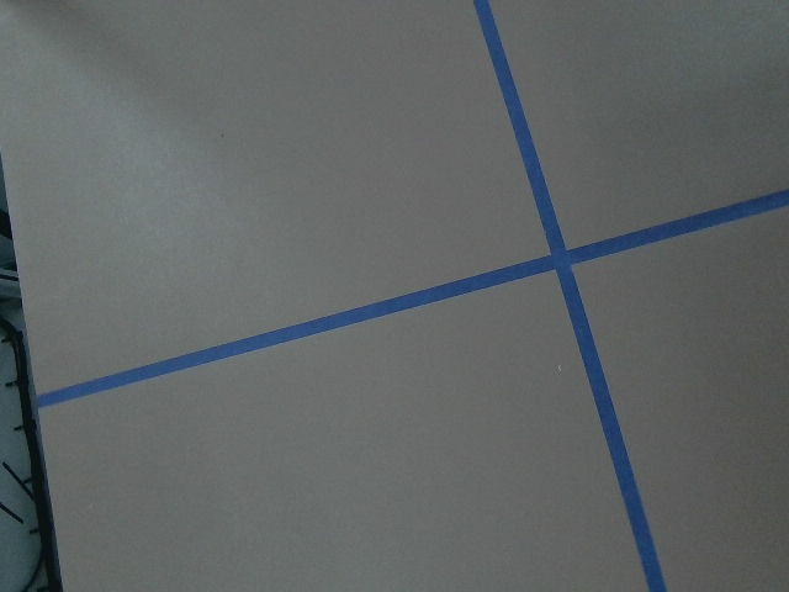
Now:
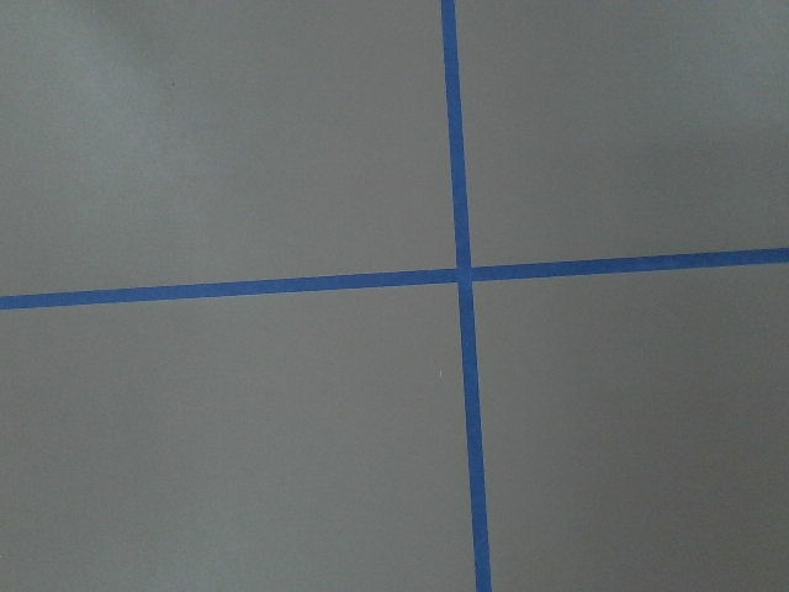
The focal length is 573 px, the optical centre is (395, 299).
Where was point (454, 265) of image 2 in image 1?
[548, 252]
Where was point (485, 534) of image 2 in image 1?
[646, 528]
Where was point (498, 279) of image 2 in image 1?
[598, 257]
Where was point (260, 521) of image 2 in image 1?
[403, 558]
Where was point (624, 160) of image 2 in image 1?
[702, 107]
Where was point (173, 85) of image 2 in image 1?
[223, 136]
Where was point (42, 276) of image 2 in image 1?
[132, 352]
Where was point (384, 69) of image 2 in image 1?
[430, 72]
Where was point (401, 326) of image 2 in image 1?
[506, 326]
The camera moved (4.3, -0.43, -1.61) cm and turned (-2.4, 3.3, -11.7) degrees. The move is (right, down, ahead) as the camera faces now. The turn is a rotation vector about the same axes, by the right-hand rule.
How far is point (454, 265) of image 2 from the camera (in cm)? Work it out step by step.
Same point in image 1: (548, 252)
Lens distortion: small
Corrected for the turn = (548, 252) rotated by (2.4, -3.3, 11.7) degrees = (522, 257)
Parallax in x = 522 − 454 = 68 px
Pixels from centre = 522 − 395 = 127 px
Depth = (focal length × move right − pixels from centre × move ahead) / parallax = (573 × 4.3 − 127 × (-1.61)) / 68 = (2463.9 − (-204.47)) / 68 = 2668.37 / 68 = 39.2 cm
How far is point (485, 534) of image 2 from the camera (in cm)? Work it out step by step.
Same point in image 1: (646, 528)
Lens distortion: small
Corrected for the turn = (646, 528) rotated by (2.4, -3.3, 11.7) degrees = (557, 537)
Parallax in x = 557 − 485 = 72 px
Pixels from centre = 557 − 395 = 162 px
Depth = (focal length × move right − pixels from centre × move ahead) / parallax = (573 × 4.3 − 162 × (-1.61)) / 72 = (2463.9 − (-260.82)) / 72 = 2724.72 / 72 = 37.8 cm
